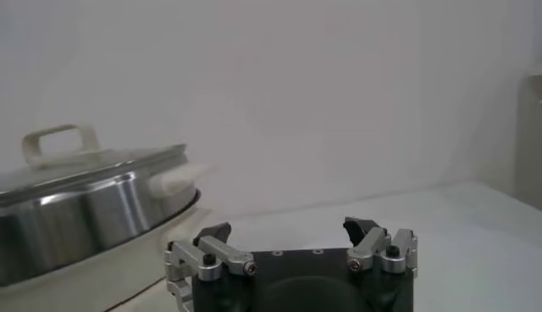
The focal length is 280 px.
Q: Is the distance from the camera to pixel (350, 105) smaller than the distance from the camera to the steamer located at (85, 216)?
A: No.
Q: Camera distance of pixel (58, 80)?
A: Approximately 70.6 cm.
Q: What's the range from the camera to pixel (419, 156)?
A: Approximately 62.6 cm.
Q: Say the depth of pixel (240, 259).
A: Approximately 14.5 cm.
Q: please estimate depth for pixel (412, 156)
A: Approximately 62.8 cm.
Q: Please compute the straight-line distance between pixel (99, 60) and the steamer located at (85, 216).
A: Approximately 57.0 cm.
